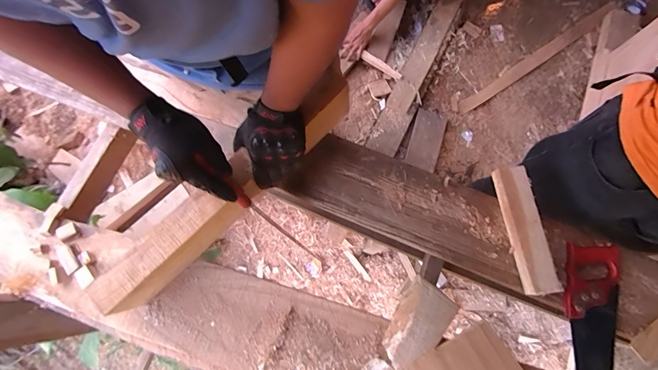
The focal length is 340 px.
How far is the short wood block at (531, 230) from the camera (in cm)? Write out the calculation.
Edge pixels: (504, 166), (545, 295)
Real size ≈ 25.5 cm
Apparent size = √((545 - 504)² + (295 - 166)²) = 135 px
Distance from the camera = focal length × real size / apparent size = 340 × 25.5 / 135 = 64.2 cm
